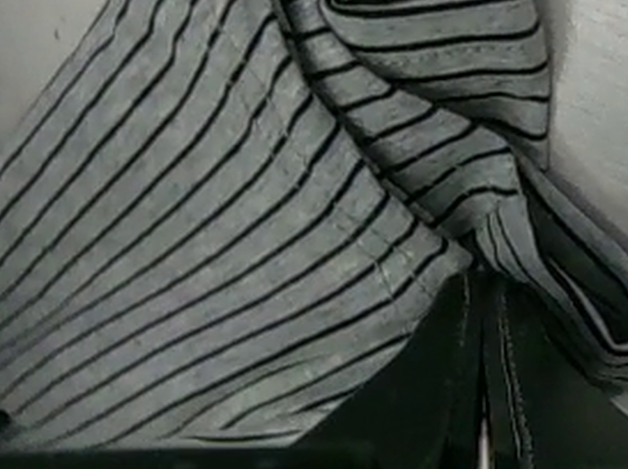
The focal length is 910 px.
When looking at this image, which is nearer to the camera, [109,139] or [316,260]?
[316,260]

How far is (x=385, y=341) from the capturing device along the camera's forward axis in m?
0.166

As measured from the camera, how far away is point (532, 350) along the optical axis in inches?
4.14

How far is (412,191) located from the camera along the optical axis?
5.87 inches

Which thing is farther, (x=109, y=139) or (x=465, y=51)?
(x=109, y=139)

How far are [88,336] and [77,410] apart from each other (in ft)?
0.102

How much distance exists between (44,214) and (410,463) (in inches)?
6.71

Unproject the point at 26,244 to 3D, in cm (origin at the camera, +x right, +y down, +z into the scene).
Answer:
(-6.9, 0.2, 24.1)

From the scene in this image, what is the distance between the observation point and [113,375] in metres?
0.241

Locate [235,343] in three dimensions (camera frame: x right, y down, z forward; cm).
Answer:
(-1.5, 2.2, 20.0)

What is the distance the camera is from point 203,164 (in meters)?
0.179

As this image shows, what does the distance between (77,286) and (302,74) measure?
107 mm

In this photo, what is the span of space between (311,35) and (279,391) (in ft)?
0.269

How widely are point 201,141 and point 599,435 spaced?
0.112 meters

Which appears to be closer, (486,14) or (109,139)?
(486,14)

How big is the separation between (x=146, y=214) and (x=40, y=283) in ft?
0.187

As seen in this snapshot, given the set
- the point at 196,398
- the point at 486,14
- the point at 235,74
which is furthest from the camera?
the point at 196,398

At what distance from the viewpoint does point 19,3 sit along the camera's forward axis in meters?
0.243

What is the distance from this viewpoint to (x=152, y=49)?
0.175m

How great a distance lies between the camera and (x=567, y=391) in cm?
9.3

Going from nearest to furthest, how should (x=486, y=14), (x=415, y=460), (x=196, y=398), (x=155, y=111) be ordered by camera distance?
(x=415, y=460), (x=486, y=14), (x=155, y=111), (x=196, y=398)

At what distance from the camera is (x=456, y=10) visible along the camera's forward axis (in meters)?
0.130

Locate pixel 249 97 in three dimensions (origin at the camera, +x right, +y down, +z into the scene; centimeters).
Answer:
(-1.1, -2.4, 16.0)
